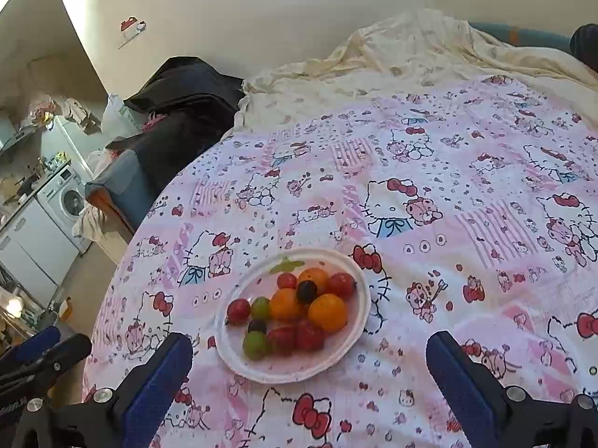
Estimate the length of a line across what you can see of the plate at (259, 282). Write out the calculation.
Actual span ≈ 19.6 cm
Opposite edges: (217, 351), (366, 282)
Span in pixels = sqrt((366 - 217)^2 + (351 - 282)^2) = 164 px
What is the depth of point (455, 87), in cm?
70.6
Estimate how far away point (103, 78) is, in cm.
118.6
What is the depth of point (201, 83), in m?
1.08
